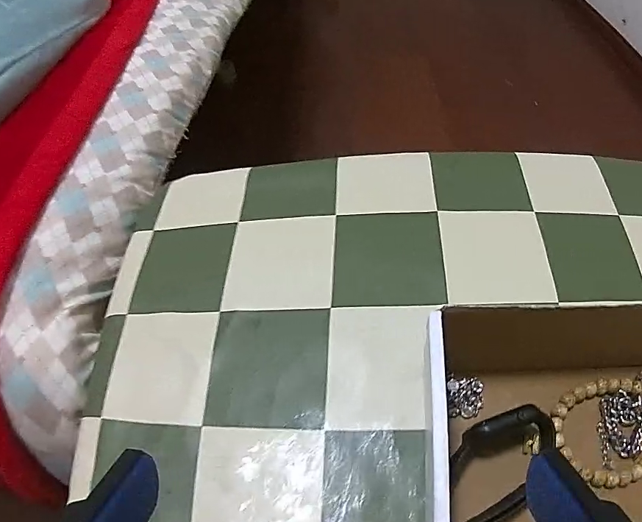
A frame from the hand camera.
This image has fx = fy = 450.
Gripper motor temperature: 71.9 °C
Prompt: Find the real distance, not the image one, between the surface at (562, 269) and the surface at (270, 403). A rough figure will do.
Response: 0.21 m

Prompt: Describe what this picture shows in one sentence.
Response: A gripper with dark blue fingertips is over a table with a green and cream checkered surface, where an open box holds a beaded loop, silver chains and a black item, with patterned fabric and a red cloth off to the left.

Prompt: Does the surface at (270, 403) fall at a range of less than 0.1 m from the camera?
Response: nope

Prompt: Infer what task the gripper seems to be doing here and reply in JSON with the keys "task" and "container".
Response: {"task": "picking up or placing jewelry or accessories", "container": "open box"}

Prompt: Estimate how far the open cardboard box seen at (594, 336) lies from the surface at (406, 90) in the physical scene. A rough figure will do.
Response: 1.10 m

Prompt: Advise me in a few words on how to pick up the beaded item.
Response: Grip gently, avoid snagging the chain

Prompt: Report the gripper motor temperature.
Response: 71.9 °C

